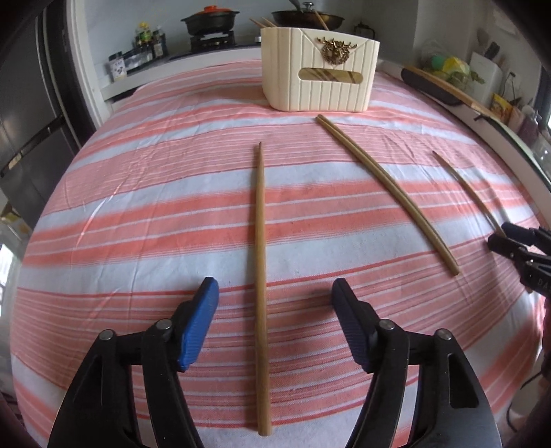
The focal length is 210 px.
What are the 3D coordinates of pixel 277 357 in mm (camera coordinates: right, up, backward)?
(2, -68, -97)

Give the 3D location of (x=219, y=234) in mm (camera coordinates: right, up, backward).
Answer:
(-37, -4, -143)

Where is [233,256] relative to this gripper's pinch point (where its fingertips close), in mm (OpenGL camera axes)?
(-25, 17, -3)

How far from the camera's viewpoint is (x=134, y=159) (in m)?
0.205

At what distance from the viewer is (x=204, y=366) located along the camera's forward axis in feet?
0.301

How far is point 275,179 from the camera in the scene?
0.177 metres

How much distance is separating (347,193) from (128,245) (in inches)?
7.15

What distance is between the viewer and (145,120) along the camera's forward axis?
27.1 cm

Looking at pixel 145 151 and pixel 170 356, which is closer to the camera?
pixel 170 356

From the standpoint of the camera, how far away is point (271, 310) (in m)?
0.113

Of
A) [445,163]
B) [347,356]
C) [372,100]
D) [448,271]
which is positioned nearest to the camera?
[347,356]

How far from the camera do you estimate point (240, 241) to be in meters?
0.141

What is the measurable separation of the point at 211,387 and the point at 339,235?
0.125m

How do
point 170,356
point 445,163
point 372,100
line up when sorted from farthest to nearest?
1. point 372,100
2. point 445,163
3. point 170,356

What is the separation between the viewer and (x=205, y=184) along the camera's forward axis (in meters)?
0.174

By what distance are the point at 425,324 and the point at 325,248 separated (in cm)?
8.7

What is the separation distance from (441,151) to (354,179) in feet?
0.635

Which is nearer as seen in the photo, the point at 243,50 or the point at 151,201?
the point at 151,201

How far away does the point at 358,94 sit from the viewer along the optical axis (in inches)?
9.91

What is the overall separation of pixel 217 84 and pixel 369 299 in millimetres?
458

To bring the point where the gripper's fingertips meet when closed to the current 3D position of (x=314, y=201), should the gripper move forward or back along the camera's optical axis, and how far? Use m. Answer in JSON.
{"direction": "forward", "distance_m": 0.031}

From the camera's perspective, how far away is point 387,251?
0.440 ft

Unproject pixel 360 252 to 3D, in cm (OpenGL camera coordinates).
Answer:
(5.9, -1.6, -13.4)

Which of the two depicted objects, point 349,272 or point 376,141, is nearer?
point 349,272

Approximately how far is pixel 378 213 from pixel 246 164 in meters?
0.123

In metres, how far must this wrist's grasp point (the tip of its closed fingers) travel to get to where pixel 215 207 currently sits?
0.073

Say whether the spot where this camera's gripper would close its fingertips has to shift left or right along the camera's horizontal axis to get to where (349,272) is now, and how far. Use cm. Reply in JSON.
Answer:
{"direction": "right", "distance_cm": 4.8}
